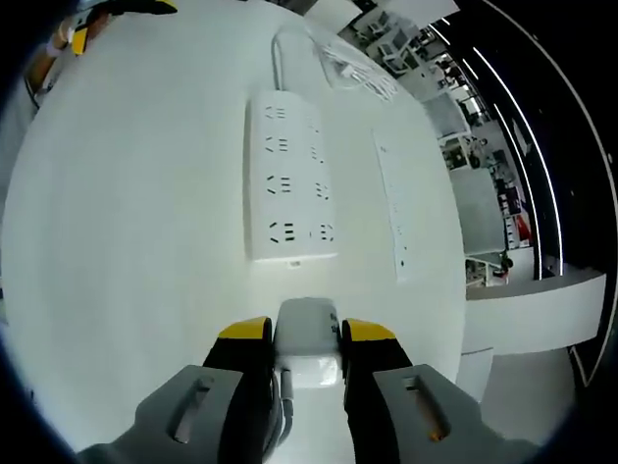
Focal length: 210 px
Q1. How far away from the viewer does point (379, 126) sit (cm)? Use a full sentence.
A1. The range from the camera to point (379, 126) is 40.0 cm.

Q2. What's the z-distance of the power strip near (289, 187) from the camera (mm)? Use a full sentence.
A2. The power strip near (289, 187) sits 192 mm from the camera.

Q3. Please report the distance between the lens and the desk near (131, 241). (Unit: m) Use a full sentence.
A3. The range from the camera to the desk near (131, 241) is 0.129 m.

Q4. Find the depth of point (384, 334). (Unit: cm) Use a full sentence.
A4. The camera is separated from point (384, 334) by 8.5 cm.

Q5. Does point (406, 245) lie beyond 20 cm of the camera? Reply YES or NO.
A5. YES.

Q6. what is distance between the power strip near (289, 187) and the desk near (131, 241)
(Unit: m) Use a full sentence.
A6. From the power strip near (289, 187) to the desk near (131, 241) it is 0.155 m.

